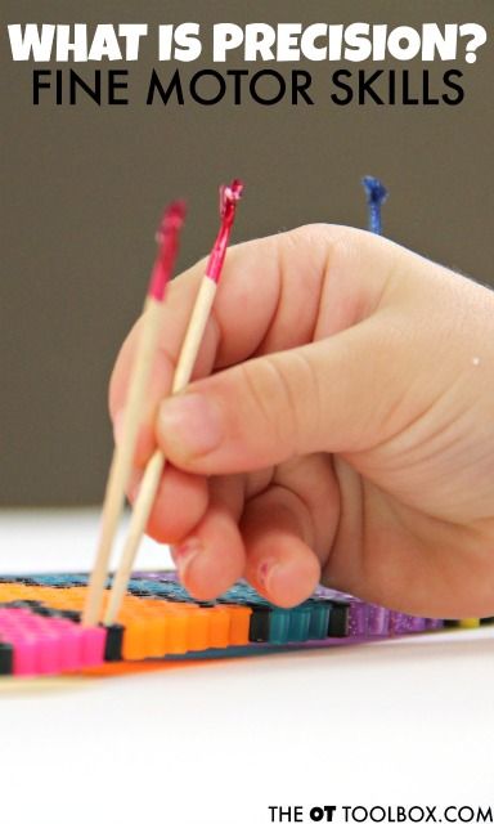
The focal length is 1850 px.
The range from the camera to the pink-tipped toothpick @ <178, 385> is 25.4 cm.
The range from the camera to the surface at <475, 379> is 26.6 cm.
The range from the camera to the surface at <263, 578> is 27.5 cm.
